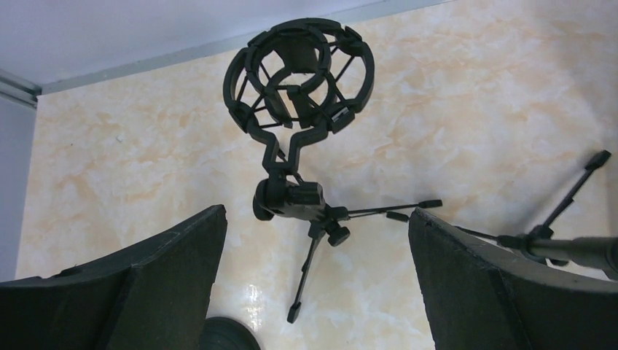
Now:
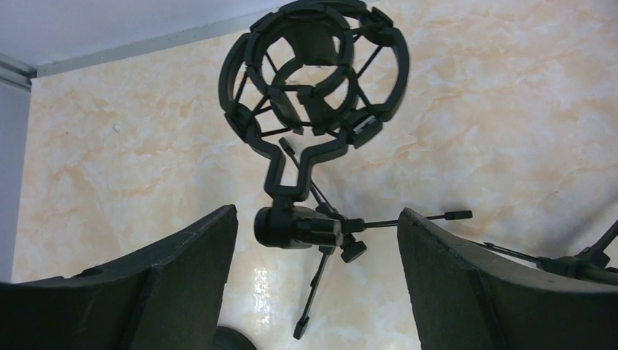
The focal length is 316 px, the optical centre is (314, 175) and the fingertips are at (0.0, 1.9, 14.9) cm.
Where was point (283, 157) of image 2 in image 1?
[276, 143]
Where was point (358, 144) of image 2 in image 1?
[335, 130]
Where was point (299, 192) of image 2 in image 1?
[290, 166]
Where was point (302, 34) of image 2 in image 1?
[290, 48]
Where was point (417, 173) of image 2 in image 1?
[393, 170]
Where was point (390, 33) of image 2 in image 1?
[359, 46]
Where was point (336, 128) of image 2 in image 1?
[318, 120]
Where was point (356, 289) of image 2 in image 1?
[343, 275]
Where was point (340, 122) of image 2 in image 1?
[321, 113]
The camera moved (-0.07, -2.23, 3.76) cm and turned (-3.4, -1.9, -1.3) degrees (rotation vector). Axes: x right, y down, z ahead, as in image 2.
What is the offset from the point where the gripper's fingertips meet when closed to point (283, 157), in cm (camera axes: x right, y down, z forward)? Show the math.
In image 1: (276, 143)
Lens distortion: small
With the camera's turn undone = (276, 143) rotated by (3.4, 1.9, 1.3) degrees = (287, 123)
Disparity in y = 123 - 157 = -34 px
Pixels from centre = 123 - 175 = -52 px
Depth = (focal length × move down - pixels from centre × move ahead) / disparity = (316 × (-2.23) - (-52) × 3.76) / (-34) = (-704.68 - (-195.52)) / (-34) = -509.16 / (-34) = 15.0 cm
Right of the camera = (x - centre x) × depth / focal length = (283 - 314) × 15.0 / 316 = -1.5 cm
Down from the camera = (y - centre y) × depth / focal length = (157 - 175) × 15.0 / 316 = -0.9 cm
Offset = (right, down, depth) - fingertips = (-1.5, -0.9, 15.0) - (0.0, 1.9, 14.9) = (-1.5, -2.8, 0.1) cm
If I closed now, would that point be between the fingertips? no
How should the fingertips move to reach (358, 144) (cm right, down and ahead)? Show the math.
In image 1: (335, 130)
Lens distortion: small
With the camera's turn undone = (335, 130) rotated by (3.4, 1.9, 1.3) degrees = (347, 111)
Disparity in y = 111 - 144 = -33 px
Pixels from centre = 111 - 175 = -64 px
Depth = (focal length × move down - pixels from centre × move ahead) / disparity = (316 × (-2.23) - (-64) × 3.76) / (-33) = (-704.68 - (-240.64)) / (-33) = -464.04 / (-33) = 14.1 cm
Right of the camera = (x - centre x) × depth / focal length = (358 - 314) × 14.1 / 316 = 2.0 cm
Down from the camera = (y - centre y) × depth / focal length = (144 - 175) × 14.1 / 316 = -1.4 cm
Offset = (right, down, depth) - fingertips = (2.0, -1.4, 14.1) - (0.0, 1.9, 14.9) = (2.0, -3.3, -0.8) cm
If I closed now, would that point be between the fingertips? no
